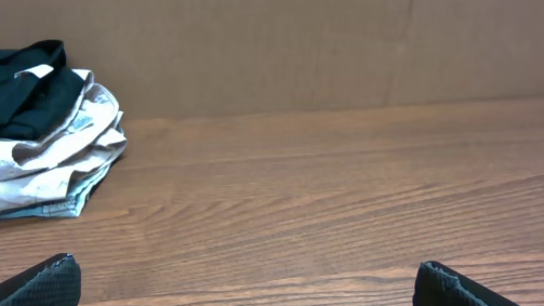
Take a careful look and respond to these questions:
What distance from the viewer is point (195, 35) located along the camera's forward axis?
1.766 ft

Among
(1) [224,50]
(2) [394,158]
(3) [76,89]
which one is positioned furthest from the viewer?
(1) [224,50]

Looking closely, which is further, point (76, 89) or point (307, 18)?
point (307, 18)

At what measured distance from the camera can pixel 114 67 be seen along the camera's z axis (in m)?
0.539

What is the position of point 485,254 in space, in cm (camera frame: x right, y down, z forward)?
(20.4, 9.8, 34.9)

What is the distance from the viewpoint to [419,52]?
0.635m

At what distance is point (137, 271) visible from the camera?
0.310 m

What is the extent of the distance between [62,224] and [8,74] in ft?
0.638

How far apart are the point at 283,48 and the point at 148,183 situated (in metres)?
0.310

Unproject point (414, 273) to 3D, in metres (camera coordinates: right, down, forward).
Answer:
(0.129, 0.109, 0.326)

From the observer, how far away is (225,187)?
43.1 cm

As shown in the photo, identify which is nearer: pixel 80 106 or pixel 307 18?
pixel 80 106

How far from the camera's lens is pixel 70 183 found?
37.3 centimetres

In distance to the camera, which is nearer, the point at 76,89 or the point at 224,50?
the point at 76,89

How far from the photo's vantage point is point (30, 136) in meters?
0.355

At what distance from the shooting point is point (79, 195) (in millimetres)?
379

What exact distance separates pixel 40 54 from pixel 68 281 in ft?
1.525

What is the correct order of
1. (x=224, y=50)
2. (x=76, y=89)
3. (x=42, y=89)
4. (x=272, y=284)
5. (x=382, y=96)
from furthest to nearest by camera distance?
(x=382, y=96) > (x=224, y=50) > (x=76, y=89) > (x=42, y=89) > (x=272, y=284)

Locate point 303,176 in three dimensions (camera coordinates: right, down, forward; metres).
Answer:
(0.040, 0.031, 0.457)

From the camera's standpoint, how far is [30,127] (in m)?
0.358

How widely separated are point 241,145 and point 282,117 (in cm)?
12.4

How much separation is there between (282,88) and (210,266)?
14.83 inches

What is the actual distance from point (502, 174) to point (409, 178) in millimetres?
129
